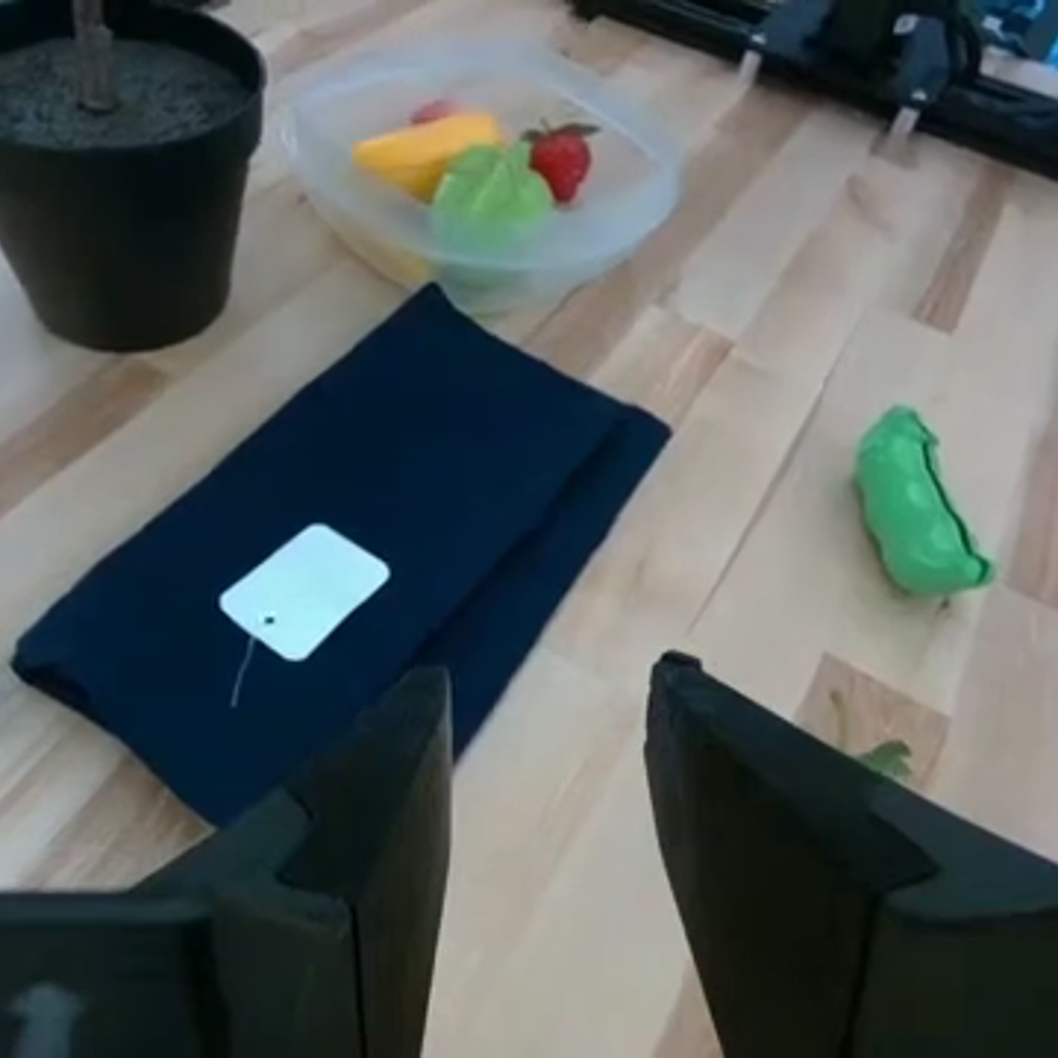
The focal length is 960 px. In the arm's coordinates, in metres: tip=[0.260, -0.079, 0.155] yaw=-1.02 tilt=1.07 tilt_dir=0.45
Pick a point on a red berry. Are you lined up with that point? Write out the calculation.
Red berry: pixel (559, 151)
Spot straight below the gripper: (374, 1052)
Error right in the picture: about 0.066 m
Error up in the picture: about 0.402 m
Picture right, in the arm's axes = (cos(yaw), sin(yaw)) = (cos(-1.02), sin(-1.02)) = (0.523, -0.852)
Picture up, in the arm's axes = (-sin(yaw), cos(yaw)) = (0.852, 0.523)
Move = error right * picture right + error up * picture up = 0.066 * (0.523, -0.852) + 0.402 * (0.852, 0.523) = (0.377, 0.154) m
Goal = tip + move = (0.260, -0.079) + (0.377, 0.154) = (0.637, 0.075) m
Length of the move = sqrt(0.377^2 + 0.154^2) = 0.407 m
Lined up (within 0.02 m)? 0.407 >= 0.02, so no
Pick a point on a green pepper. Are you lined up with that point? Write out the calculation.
Green pepper: pixel (921, 530)
Spot straight below the gripper: (374, 1052)
Error right in the picture: about 0.183 m
Error up in the picture: about 0.167 m
Picture right, in the arm's axes = (cos(yaw), sin(yaw)) = (cos(-1.02), sin(-1.02)) = (0.523, -0.852)
Picture up, in the arm's axes = (-sin(yaw), cos(yaw)) = (0.852, 0.523)
Move = error right * picture right + error up * picture up = 0.183 * (0.523, -0.852) + 0.167 * (0.852, 0.523) = (0.238, -0.069) m
Goal = tip + move = (0.260, -0.079) + (0.238, -0.069) = (0.498, -0.148) m
Length of the move = sqrt(0.238^2 + (-0.069)^2) = 0.248 m
Lined up (within 0.02 m)? 0.248 >= 0.02, so no
